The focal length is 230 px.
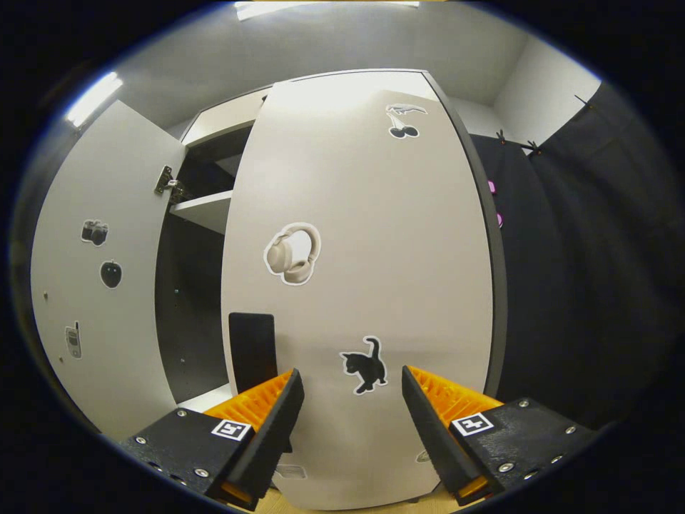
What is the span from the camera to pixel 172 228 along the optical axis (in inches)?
14.04

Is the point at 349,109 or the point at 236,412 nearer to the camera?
the point at 236,412

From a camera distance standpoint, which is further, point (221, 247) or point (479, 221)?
point (221, 247)

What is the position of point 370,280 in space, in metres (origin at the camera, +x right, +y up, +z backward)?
(0.026, -0.024, -0.206)

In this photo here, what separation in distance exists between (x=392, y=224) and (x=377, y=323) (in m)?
0.107

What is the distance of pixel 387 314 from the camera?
0.200m

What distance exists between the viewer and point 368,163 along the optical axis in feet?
0.757

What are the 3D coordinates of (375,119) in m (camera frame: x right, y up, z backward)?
(0.042, 0.204, -0.246)

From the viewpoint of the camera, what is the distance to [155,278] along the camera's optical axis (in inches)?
12.15

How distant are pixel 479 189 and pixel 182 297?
54.8 centimetres

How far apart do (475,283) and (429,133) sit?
0.221 m

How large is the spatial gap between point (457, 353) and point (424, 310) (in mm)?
67

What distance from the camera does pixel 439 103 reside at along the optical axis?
26.7 centimetres

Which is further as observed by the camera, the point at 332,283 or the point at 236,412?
the point at 332,283

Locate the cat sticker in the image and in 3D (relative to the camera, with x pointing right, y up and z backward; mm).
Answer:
(366, 365), at (22, -115, -190)

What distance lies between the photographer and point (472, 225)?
0.712 feet

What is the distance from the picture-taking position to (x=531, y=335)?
53.5 cm

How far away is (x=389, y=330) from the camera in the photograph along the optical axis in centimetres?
19.7
